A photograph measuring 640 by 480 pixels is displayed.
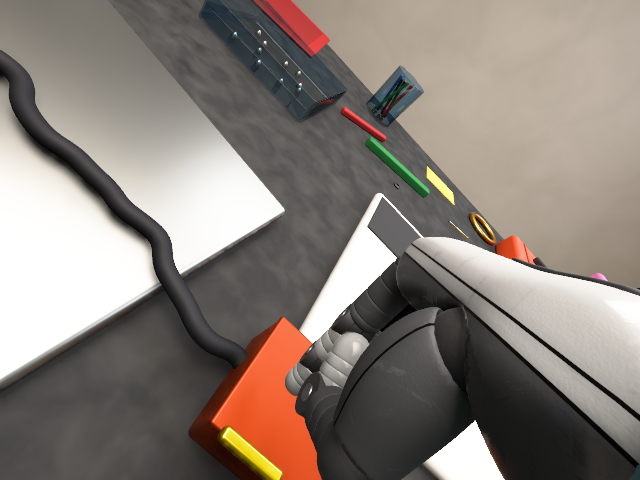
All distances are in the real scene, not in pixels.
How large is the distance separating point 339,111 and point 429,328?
0.822 meters

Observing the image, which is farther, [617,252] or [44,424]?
[617,252]

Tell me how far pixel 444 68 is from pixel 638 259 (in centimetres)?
169.3

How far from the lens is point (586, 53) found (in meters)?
1.670

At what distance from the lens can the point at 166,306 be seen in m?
0.284

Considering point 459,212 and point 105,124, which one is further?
point 459,212

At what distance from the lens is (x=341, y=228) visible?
0.535 meters

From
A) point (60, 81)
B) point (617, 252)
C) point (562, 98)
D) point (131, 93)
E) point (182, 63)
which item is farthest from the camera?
point (617, 252)

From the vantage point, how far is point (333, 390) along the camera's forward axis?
119 millimetres

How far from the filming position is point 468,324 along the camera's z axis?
7.4 cm

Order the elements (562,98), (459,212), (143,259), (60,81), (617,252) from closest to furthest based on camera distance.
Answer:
1. (143,259)
2. (60,81)
3. (459,212)
4. (562,98)
5. (617,252)

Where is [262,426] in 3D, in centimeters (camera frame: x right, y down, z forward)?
(-4.1, 13.3, 23.3)

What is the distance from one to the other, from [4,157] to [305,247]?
12.05 inches

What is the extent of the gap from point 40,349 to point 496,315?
0.254m

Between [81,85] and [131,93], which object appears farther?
[131,93]

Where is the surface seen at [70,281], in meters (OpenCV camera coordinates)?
(-0.176, 0.029, 0.230)

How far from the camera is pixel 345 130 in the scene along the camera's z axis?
0.782 m

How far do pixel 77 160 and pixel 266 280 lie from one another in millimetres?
205

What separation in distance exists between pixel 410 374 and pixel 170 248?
24.6cm

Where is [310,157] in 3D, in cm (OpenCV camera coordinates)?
(-1.7, -15.1, 59.8)

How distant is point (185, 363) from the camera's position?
269mm

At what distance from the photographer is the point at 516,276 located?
0.075 metres

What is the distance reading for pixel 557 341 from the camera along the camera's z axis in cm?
5.6
